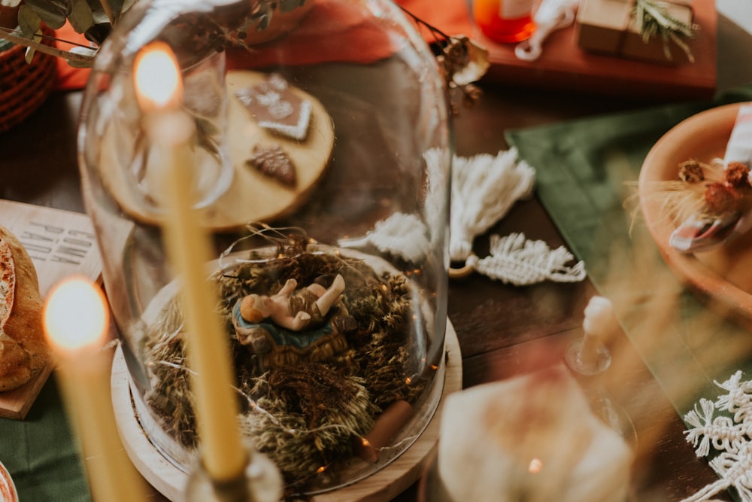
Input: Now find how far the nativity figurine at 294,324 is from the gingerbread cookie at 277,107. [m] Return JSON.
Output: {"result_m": 0.207}
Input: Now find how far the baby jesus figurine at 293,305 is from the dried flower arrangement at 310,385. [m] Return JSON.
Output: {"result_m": 0.066}
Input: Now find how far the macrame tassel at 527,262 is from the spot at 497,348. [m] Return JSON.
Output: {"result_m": 0.096}
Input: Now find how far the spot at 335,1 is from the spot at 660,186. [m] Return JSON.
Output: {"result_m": 0.318}
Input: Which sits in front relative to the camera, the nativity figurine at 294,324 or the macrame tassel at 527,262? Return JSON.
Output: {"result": "nativity figurine"}
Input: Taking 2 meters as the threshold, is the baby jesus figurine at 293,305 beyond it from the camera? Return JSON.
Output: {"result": false}
